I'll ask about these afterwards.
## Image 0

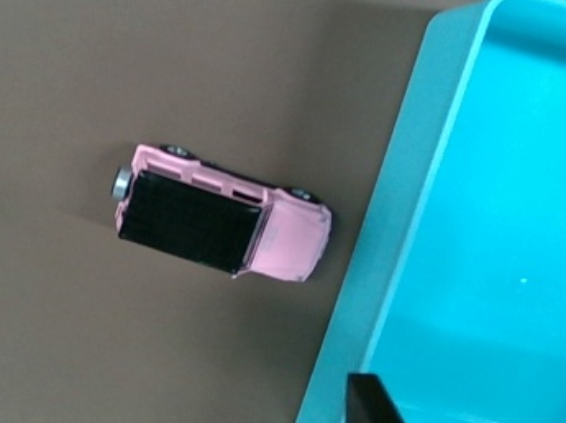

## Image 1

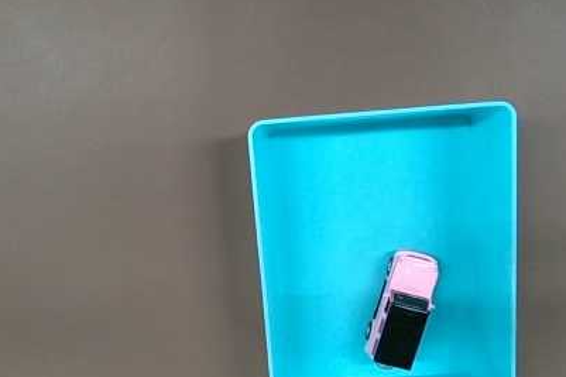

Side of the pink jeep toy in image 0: left.
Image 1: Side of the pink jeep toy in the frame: right.
